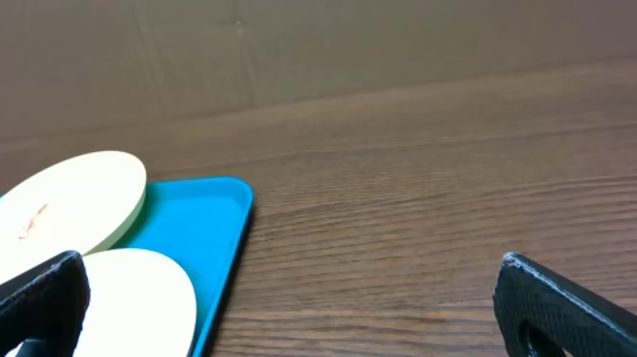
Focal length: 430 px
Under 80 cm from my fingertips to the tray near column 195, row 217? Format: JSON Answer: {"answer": true}
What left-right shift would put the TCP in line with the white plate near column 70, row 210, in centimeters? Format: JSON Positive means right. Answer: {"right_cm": -24.4}
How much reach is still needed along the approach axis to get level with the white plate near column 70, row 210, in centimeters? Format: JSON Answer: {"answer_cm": 31.0}
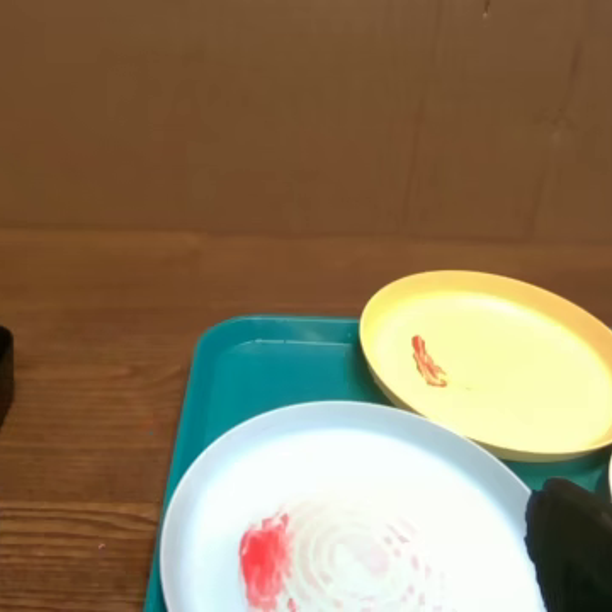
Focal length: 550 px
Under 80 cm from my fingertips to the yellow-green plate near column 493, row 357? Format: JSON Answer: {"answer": true}
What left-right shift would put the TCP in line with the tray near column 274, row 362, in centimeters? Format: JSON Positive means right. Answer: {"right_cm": 0.8}
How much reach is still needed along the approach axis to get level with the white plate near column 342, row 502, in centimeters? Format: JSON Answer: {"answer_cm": 14.9}
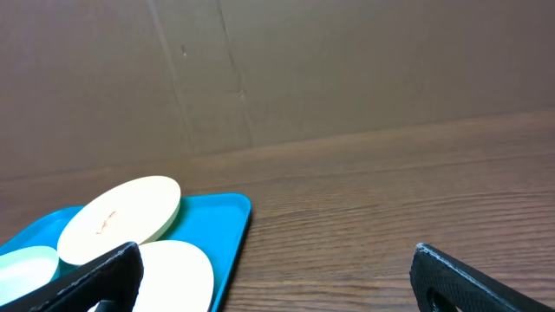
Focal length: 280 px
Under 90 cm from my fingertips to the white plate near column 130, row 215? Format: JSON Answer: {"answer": true}
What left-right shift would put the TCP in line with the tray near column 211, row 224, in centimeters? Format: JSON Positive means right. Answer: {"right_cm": -9.6}
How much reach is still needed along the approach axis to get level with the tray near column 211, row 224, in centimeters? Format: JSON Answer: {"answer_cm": 26.3}
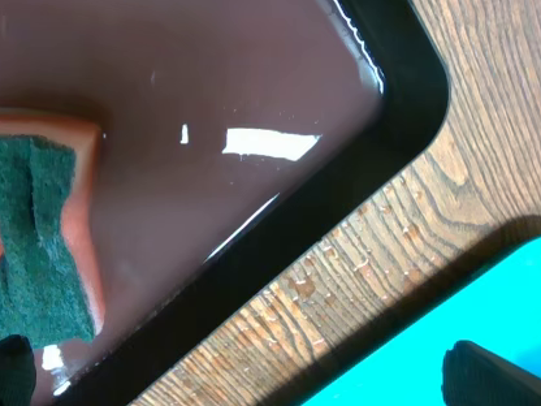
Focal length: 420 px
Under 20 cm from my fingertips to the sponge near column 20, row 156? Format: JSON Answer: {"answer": true}
